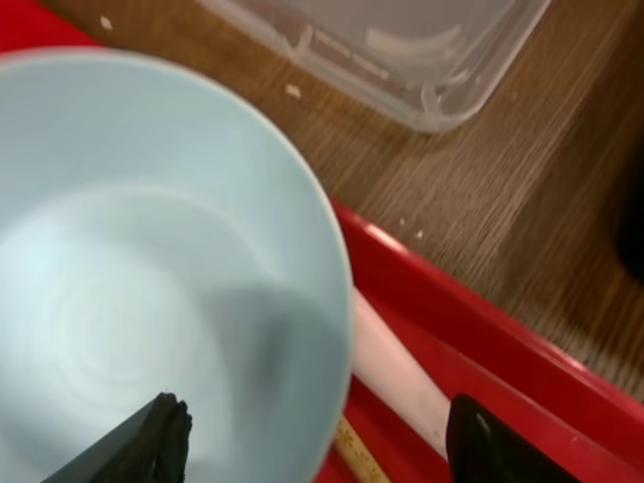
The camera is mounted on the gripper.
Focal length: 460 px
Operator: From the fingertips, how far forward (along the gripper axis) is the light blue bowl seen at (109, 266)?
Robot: It's 5.3 centimetres.
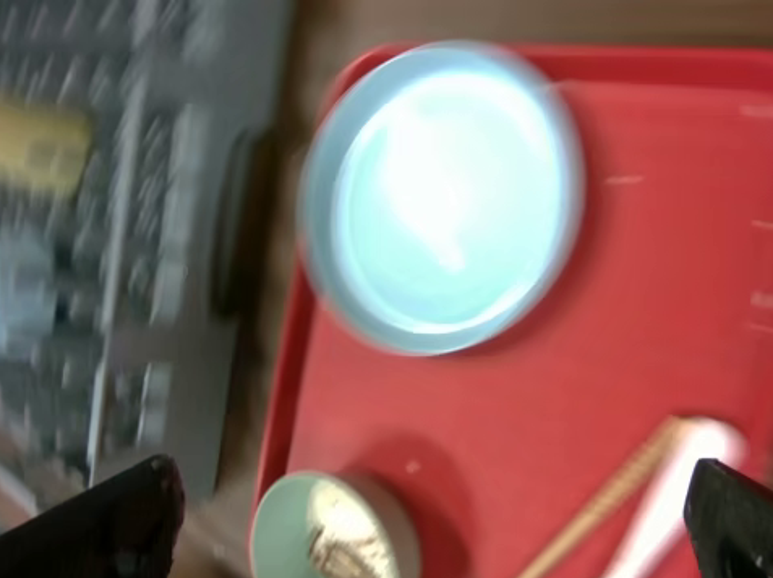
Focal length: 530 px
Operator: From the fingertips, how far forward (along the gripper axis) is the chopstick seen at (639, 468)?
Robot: It's 13.9 centimetres.
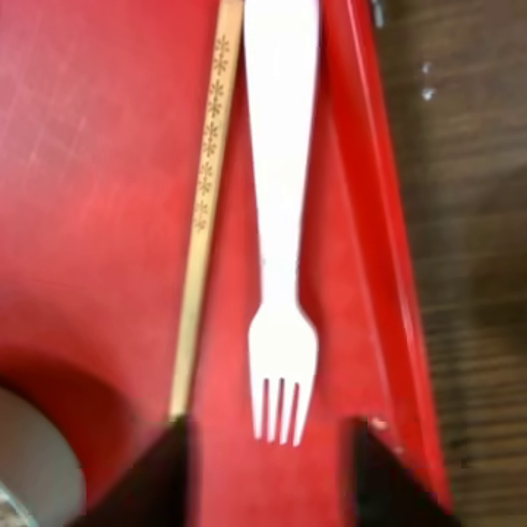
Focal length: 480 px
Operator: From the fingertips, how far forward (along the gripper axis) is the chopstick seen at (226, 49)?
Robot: It's 8.9 centimetres.
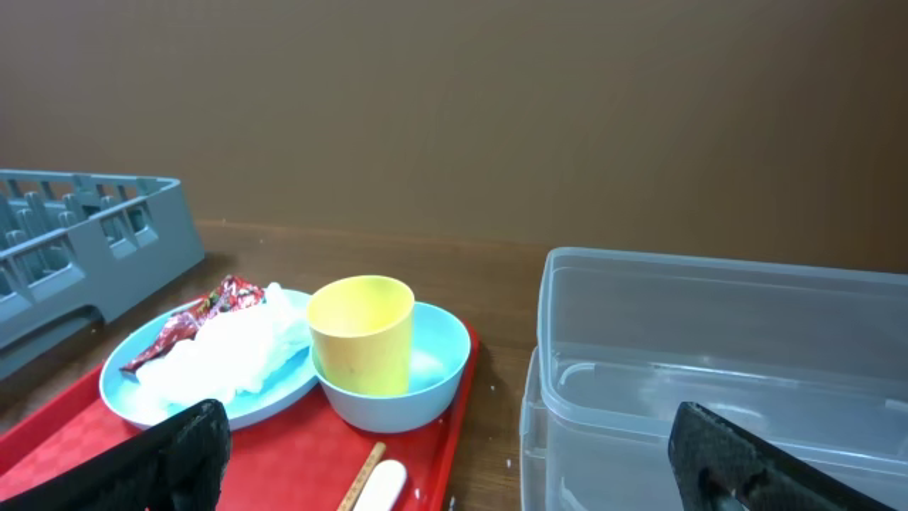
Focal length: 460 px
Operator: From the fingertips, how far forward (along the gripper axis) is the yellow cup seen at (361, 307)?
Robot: It's 23.1 centimetres.
